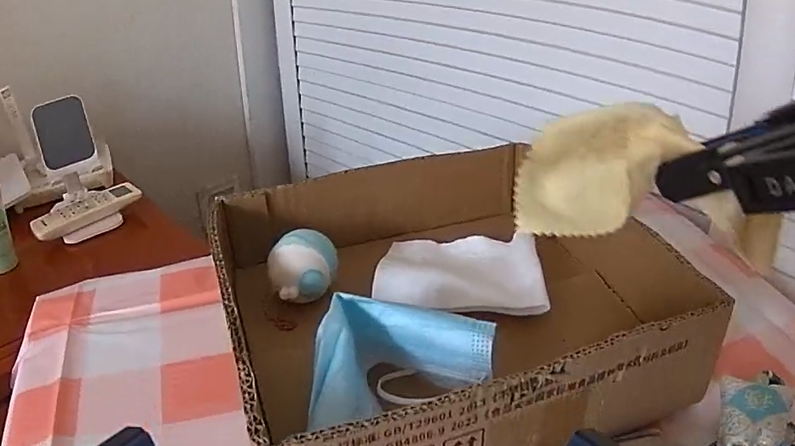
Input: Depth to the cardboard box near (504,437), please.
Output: Maybe 10.9 in.
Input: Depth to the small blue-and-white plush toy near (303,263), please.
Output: Maybe 15.5 in.
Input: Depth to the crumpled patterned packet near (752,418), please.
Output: Maybe 11.3 in.
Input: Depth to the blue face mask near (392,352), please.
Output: Maybe 13.3 in.
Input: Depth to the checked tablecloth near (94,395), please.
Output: Maybe 14.6 in.
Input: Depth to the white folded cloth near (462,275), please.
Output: Maybe 16.1 in.
